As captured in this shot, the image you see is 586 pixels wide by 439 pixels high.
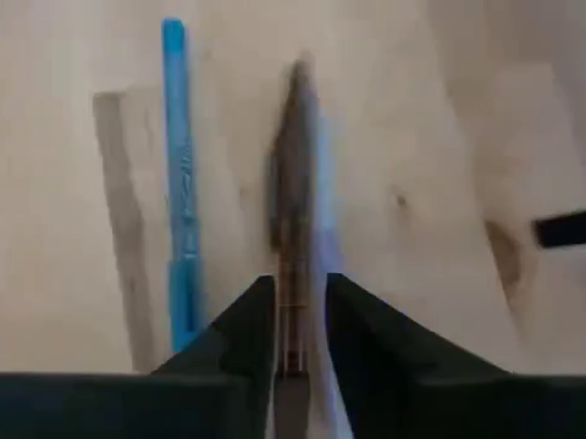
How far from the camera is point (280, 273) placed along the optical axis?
13.0 cm

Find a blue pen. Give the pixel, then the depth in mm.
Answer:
[180,183], 136 mm

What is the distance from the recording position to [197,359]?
0.06m

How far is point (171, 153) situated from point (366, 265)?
79 millimetres

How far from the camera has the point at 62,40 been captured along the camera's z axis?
139mm

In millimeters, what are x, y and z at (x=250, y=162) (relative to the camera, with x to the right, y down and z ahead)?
(-15, -20, 141)

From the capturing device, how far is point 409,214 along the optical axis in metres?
0.15

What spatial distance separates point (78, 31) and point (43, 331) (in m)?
0.11

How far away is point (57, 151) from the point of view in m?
0.13

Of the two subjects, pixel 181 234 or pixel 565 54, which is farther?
pixel 565 54

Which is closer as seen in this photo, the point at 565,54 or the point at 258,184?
the point at 258,184

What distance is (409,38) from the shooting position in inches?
6.21

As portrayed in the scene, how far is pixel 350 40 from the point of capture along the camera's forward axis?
15.4 cm

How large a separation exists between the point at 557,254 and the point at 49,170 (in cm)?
18.5

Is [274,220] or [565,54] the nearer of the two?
[274,220]

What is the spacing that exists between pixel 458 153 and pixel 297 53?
71 millimetres

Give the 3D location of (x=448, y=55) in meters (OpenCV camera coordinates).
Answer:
(0.060, -0.064, 0.159)

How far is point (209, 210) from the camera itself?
0.448ft
